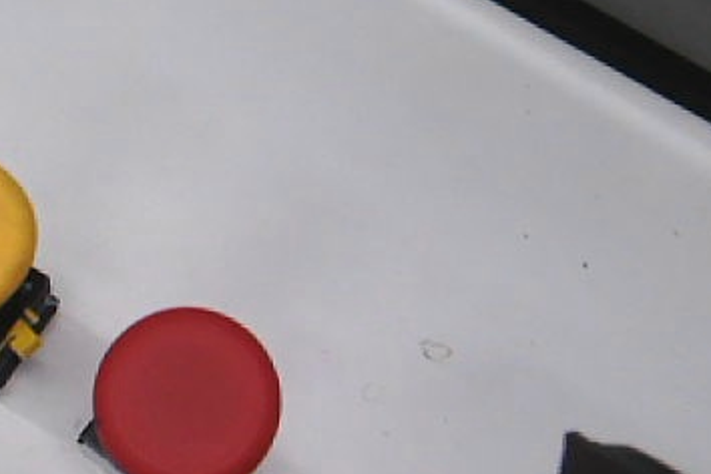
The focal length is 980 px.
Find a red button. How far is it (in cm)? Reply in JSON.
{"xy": [187, 380], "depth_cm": 19.9}
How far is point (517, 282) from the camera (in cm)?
29.7
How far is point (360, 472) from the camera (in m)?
0.272
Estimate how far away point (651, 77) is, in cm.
32.5
